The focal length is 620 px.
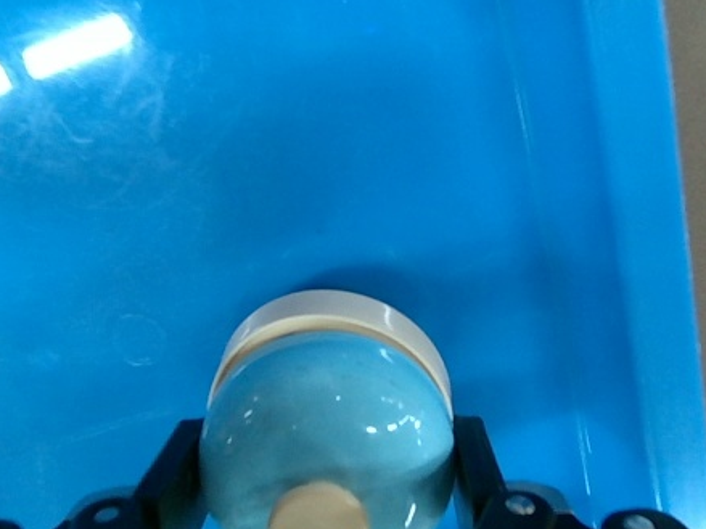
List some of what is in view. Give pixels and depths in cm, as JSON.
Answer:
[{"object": "tray", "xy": [336, 73], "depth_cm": 14.5}]

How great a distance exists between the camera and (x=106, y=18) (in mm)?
144

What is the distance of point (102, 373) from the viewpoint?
0.183m

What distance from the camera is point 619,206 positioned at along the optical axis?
0.408ft

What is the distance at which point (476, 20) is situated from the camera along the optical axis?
5.43 inches

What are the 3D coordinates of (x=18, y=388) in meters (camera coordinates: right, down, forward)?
(-0.098, 0.036, 0.187)

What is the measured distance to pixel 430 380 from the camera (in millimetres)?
142

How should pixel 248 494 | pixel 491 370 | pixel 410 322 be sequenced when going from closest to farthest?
pixel 248 494
pixel 410 322
pixel 491 370

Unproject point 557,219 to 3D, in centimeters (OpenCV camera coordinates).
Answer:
(5.0, -1.1, 15.2)

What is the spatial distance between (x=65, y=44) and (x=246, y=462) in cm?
10.6

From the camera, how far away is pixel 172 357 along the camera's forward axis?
0.180m

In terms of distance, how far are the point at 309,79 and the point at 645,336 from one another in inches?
3.78

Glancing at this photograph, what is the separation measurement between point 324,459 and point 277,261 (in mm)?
58

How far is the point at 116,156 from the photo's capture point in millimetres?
157

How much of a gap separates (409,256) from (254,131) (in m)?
0.050

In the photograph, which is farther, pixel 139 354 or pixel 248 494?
pixel 139 354

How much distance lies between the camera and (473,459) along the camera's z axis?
135 mm

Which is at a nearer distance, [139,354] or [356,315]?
[356,315]
